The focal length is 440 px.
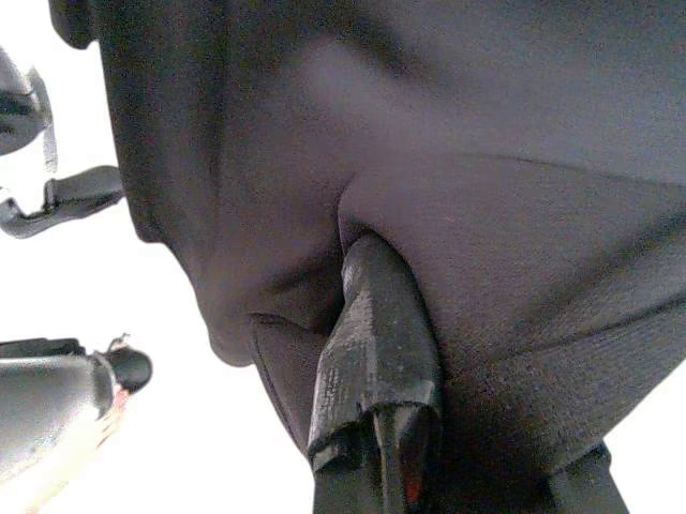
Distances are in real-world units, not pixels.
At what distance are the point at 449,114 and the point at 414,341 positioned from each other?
0.166 ft

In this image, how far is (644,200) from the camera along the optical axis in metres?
0.07

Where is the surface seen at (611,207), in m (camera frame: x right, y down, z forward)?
(0.044, -0.008, 0.071)

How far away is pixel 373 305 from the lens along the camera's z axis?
0.07 metres

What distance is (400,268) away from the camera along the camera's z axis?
7.8cm

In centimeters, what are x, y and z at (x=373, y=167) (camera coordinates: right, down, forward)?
(0.7, -1.9, 9.7)

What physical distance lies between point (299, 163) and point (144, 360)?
52.5 cm

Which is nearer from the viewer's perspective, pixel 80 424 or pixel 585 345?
pixel 585 345

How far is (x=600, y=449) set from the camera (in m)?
0.06

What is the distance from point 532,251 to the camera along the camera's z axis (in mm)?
68

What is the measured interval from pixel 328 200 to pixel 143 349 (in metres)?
0.61

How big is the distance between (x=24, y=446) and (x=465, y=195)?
0.28m

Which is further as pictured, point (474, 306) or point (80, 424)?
point (80, 424)

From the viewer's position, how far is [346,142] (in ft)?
0.33

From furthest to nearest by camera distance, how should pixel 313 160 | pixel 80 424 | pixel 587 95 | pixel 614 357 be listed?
pixel 80 424 > pixel 313 160 > pixel 587 95 > pixel 614 357

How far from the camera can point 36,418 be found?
249 mm

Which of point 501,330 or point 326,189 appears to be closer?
point 501,330

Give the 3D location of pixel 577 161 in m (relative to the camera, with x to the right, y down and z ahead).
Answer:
(0.042, -0.017, 0.077)

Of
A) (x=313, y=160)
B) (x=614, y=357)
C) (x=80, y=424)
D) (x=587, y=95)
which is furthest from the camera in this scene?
(x=80, y=424)

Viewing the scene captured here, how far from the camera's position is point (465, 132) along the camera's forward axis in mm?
87

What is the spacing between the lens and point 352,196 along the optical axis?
0.321 feet
